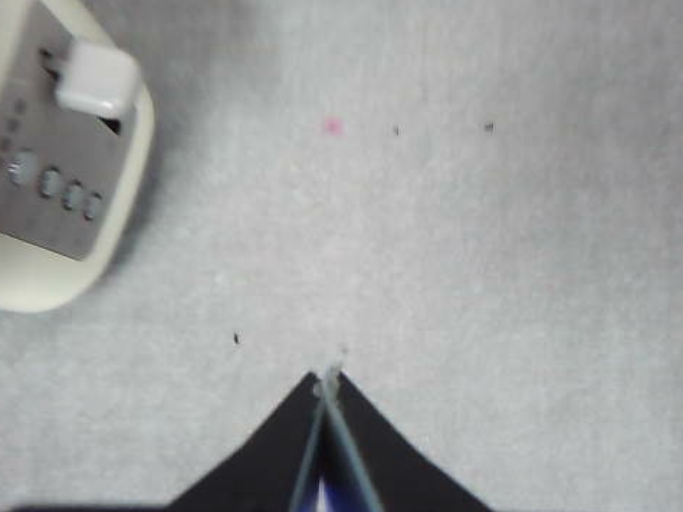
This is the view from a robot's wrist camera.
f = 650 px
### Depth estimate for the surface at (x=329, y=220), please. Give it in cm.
36.3

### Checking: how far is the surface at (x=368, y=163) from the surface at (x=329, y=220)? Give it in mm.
40

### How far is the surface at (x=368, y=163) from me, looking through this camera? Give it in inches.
14.5

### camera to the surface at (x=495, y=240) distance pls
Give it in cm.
35.7

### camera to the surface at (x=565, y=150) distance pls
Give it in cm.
36.4

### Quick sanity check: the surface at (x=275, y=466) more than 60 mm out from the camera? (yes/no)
yes

